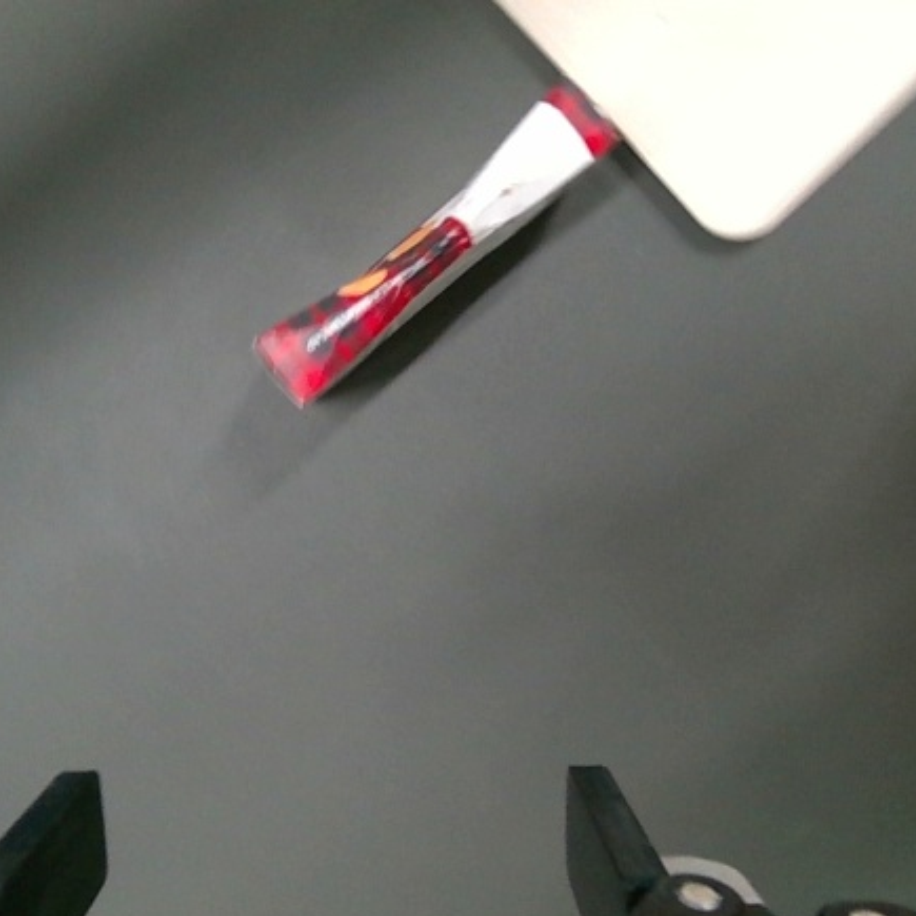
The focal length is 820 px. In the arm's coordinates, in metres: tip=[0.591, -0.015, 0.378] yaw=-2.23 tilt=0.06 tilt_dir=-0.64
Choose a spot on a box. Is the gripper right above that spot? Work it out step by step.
Box: at (426, 253)
Where the gripper would land: (367, 539)
Gap right in the image: about 0.032 m
Gap up in the image: about 0.154 m
Image right, in the arm's axes = (cos(yaw), sin(yaw)) = (cos(-2.23), sin(-2.23)) = (-0.612, -0.790)
Image up, in the arm's axes = (-sin(yaw), cos(yaw)) = (0.790, -0.612)
Move = gap right * image right + gap up * image up = 0.032 * (-0.612, -0.790) + 0.154 * (0.790, -0.612) = (0.102, -0.120) m
Goal = tip + move = (0.591, -0.015) + (0.102, -0.120) = (0.693, -0.135) m
Length of the move = sqrt(0.102^2 + (-0.120)^2) = 0.157 m
Lined up (within 0.02 m)? 0.157 >= 0.02, so no
